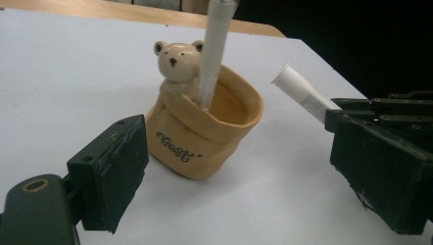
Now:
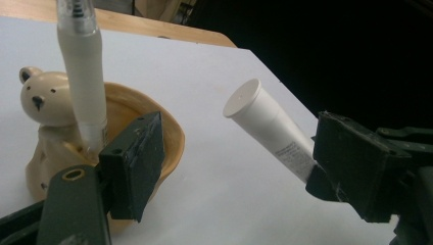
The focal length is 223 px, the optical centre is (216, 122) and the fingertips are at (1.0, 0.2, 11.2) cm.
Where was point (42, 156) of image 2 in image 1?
[162, 107]
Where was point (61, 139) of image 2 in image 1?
[181, 91]
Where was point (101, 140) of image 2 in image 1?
[212, 91]
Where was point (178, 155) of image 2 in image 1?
[258, 114]
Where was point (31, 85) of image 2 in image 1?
[167, 51]
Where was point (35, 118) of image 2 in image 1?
[165, 75]
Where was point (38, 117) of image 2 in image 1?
[170, 74]
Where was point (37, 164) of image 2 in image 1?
[156, 116]
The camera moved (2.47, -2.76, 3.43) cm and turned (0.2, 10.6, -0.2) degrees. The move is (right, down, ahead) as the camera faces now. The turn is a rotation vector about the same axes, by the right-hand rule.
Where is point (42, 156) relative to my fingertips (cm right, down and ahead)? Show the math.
In image 1: (162, 107)
Lens distortion: small
Without the rotation = (162, 107) rotated by (-0.2, -10.6, 0.2) degrees = (116, 107)
Shift in x = 116 - 42 = 74 px
Pixels from centre = 116 - 216 = -100 px
Depth = (focal length · move right - pixels from centre · move ahead) / shift = (223 · 2.47 - (-100) · 3.43) / 74 = (550.81 - (-343)) / 74 = 893.81 / 74 = 12.1 cm
Right of the camera ≈ -9.6 cm
Down from the camera ≈ 1.9 cm
From the fingertips = (right, down, depth) - fingertips = (-9.6, 1.9, 12.1) - (1.0, 0.2, 11.2) = (-10.6, 1.7, 0.9) cm
Between the fingers? no
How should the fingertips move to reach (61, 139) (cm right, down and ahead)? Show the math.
In image 1: (181, 91)
Lens distortion: small
Without the rotation = (181, 91) rotated by (-0.2, -10.6, 0.2) degrees = (137, 90)
Shift in x = 137 - 61 = 76 px
Pixels from centre = 137 - 216 = -79 px
Depth = (focal length · move right - pixels from centre · move ahead) / shift = (223 · 2.47 - (-79) · 3.43) / 76 = (550.81 - (-270.97)) / 76 = 821.78 / 76 = 10.8 cm
Right of the camera = (x - centre x) · depth / focal length = (61 - 216) · 10.8 / 223 = -7.5 cm
Down from the camera = (y - centre y) · depth / focal length = (139 - 122) · 10.8 / 223 = 0.8 cm
From the fingertips = (right, down, depth) - fingertips = (-7.5, 0.8, 10.8) - (1.0, 0.2, 11.2) = (-8.5, 0.6, -0.4) cm
Between the fingers? no
